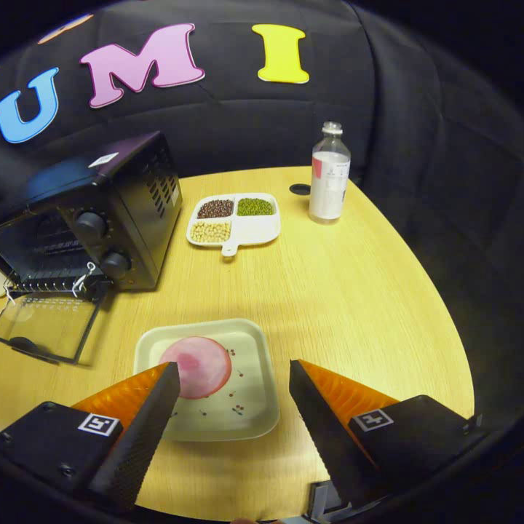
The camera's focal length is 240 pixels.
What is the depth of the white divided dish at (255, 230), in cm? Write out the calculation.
True span: about 16.2 cm
Edge pixels: (187, 227), (280, 222)
Span in pixels = sqrt((280 - 187)^2 + (227 - 222)^2) = 93 px
Distance from the camera = focal length * true span / span in pixels = 240 * 16.2 / 93 = 41.8 cm
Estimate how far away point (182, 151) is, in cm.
63.8
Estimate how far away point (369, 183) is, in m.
0.77
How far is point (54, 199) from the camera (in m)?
0.19
